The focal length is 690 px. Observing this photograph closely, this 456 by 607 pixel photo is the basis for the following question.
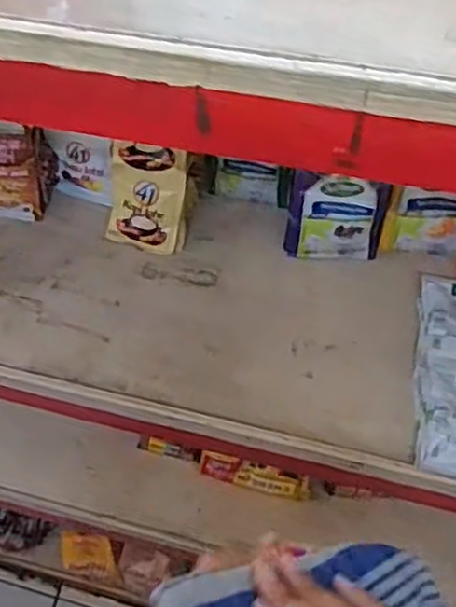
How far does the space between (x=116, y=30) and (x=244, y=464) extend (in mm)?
778

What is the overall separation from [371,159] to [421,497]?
0.414 m

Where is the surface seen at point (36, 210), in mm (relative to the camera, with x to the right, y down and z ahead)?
(-229, -110, 810)

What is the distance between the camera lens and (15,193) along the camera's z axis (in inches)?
31.24

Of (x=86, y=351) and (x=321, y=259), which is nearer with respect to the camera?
(x=86, y=351)

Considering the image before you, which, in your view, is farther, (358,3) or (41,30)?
(358,3)

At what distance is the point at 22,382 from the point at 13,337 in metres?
0.053

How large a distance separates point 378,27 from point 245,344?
40.7 cm

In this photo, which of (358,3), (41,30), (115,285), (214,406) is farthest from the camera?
(115,285)

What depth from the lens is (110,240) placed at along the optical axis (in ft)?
2.605

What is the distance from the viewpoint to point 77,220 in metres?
0.814

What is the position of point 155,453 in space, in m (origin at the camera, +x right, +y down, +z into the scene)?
(-0.114, 0.231, 1.045)

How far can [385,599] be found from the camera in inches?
14.92

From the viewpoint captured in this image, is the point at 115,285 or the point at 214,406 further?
the point at 115,285

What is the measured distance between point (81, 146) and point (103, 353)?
0.254m

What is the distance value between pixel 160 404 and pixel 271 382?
0.115 m

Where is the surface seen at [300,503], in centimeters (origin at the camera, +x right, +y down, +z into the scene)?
(10.4, 29.5, 101.6)

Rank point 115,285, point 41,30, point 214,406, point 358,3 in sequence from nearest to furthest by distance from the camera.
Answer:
point 41,30 → point 358,3 → point 214,406 → point 115,285

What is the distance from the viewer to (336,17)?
1.254 ft

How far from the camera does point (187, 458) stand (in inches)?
40.97

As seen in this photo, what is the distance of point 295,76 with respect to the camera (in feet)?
1.131

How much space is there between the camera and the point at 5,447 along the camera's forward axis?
1.071 metres

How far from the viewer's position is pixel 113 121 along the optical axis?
398mm
